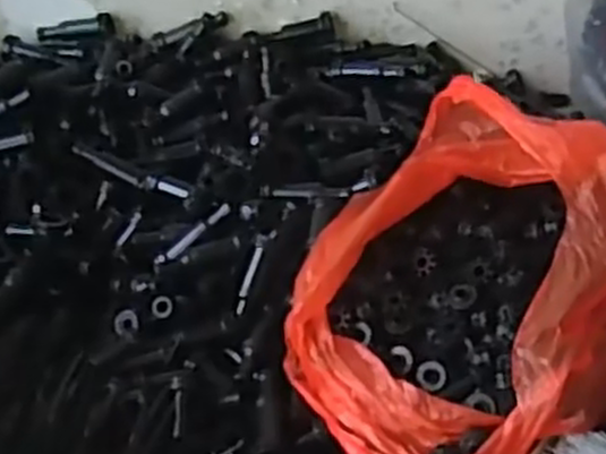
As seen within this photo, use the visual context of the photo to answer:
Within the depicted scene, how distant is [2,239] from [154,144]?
137 mm

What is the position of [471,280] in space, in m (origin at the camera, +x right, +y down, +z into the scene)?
(0.112, 0.035, 0.591)

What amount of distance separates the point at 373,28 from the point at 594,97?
0.207 meters

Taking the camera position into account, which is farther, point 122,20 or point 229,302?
point 122,20

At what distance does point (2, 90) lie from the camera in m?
0.757

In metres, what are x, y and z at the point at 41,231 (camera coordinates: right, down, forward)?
(-0.180, 0.003, 0.631)

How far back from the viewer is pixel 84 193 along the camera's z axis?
0.717m

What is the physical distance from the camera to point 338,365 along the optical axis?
0.554 metres

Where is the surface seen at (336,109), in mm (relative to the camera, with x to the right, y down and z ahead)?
(29, -99, 754)

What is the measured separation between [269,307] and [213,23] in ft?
0.968

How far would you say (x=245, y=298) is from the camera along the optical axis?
2.035 ft

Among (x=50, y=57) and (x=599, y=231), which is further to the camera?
(x=50, y=57)

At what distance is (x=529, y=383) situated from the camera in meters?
0.509

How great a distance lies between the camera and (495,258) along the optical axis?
59.4 centimetres

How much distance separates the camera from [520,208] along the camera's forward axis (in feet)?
2.100

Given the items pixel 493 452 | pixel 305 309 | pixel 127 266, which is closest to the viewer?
pixel 493 452

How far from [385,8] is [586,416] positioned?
421mm

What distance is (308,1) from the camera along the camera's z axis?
0.796m

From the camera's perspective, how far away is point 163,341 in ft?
1.983

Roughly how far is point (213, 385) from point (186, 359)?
2.7 centimetres

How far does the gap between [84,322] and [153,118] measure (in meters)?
0.190

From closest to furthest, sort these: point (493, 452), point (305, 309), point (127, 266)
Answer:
1. point (493, 452)
2. point (305, 309)
3. point (127, 266)

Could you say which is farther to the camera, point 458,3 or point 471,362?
point 458,3
